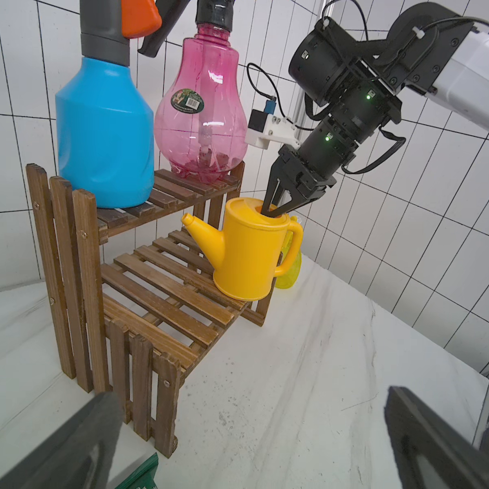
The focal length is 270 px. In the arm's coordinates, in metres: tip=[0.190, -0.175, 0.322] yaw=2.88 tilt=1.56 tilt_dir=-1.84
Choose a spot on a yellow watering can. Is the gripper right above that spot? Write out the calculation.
Yellow watering can: pixel (246, 253)
Going straight down, the gripper lands: below the picture
Gap right in the picture ≈ 0.025 m
Gap up in the picture ≈ 0.245 m
Picture right, in the arm's axes = (cos(yaw), sin(yaw)) = (cos(2.88), sin(2.88)) = (-0.966, 0.259)
Picture up, in the arm's axes = (-sin(yaw), cos(yaw)) = (-0.259, -0.966)
Move = gap right × picture right + gap up × picture up = 0.025 × (-0.966, 0.259) + 0.245 × (-0.259, -0.966) = (-0.088, -0.230) m
Target = tip + move = (0.190, -0.175) + (-0.088, -0.230) = (0.102, -0.405) m
Length of the move = √((-0.088)² + (-0.230)²) = 0.246 m
Lined up (within 0.02 m)? 0.246 ≥ 0.02, so no
